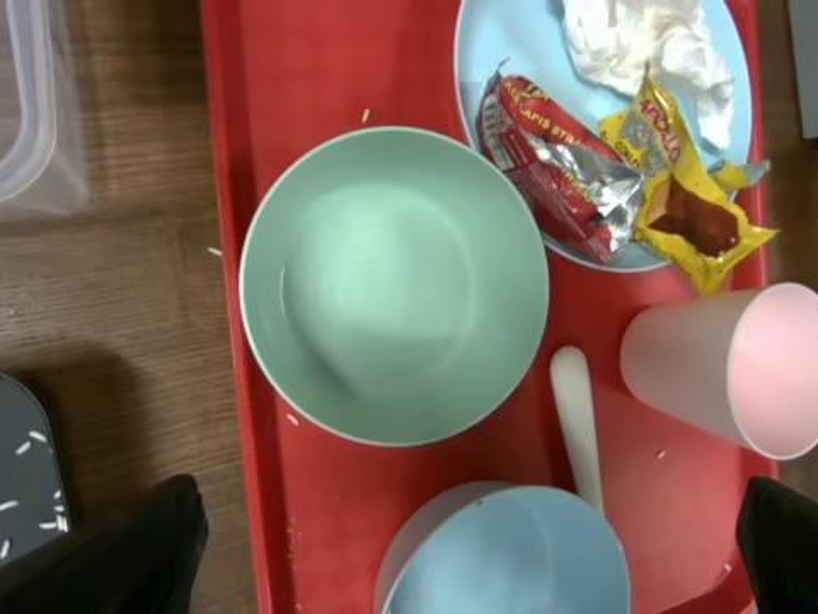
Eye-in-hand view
[request] Say someone nudges the white tissue straight away from the middle of the picture. Would it slide left or right?
[reply] right
[request] Would the NumPy slice img[:, :img.shape[1] // 2] include the white tissue?
[reply] no
[request] With the picture turned half a revolution, where would the yellow wrapper near (692,224) lie relative to the gripper, right or left?
[reply] left
